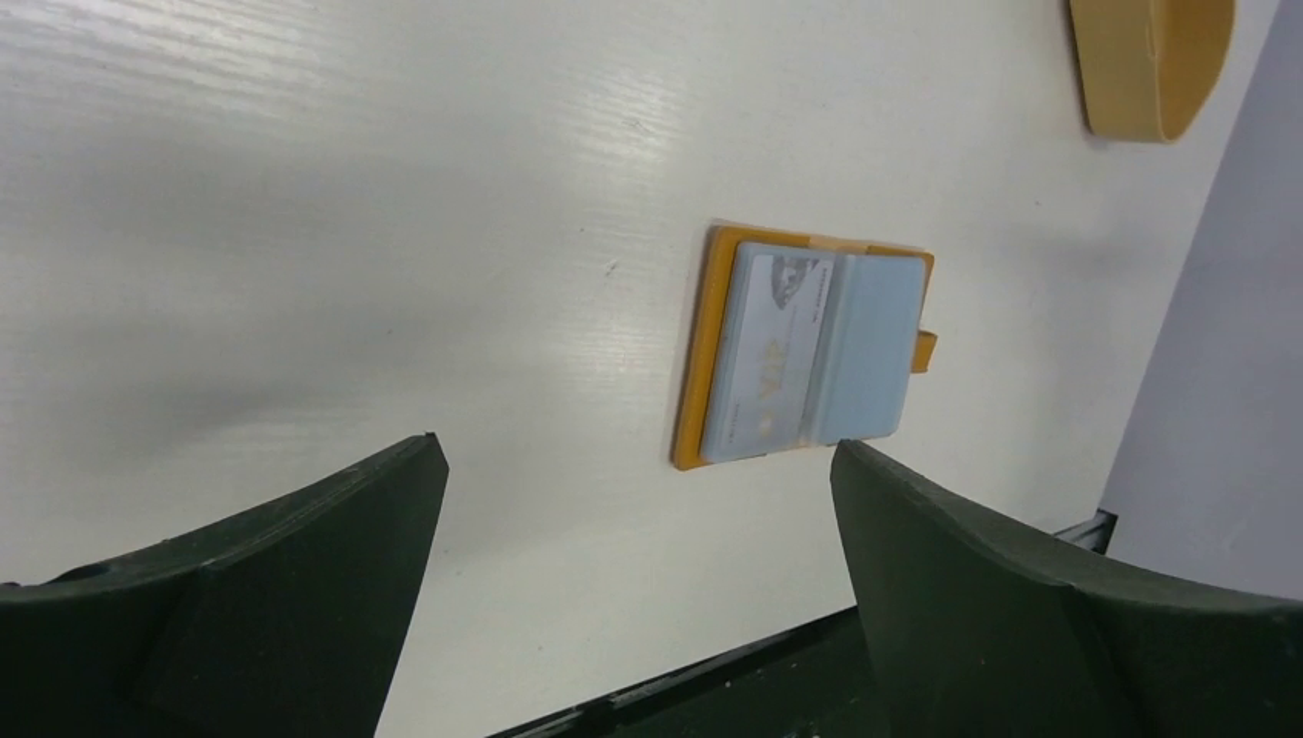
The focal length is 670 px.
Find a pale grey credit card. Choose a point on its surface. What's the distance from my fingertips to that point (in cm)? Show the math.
Where the fingertips would meet: at (639, 451), depth ~ 14.9 cm
Pale grey credit card: at (779, 283), depth ~ 27.7 cm
Forward = object depth - fingertip depth = 27.7 - 14.9 = 12.8 cm
Right of the fingertips ~ 5.4 cm
Down from the fingertips ~ -5.5 cm
Straight-line distance = sqrt(forward**2 + right**2 + down**2) = sqrt(12.8**2 + 5.4**2 + (-5.5)**2) = 14.9 cm
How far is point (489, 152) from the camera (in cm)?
20.1
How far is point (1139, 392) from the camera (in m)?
0.69
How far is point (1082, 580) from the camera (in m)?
0.07
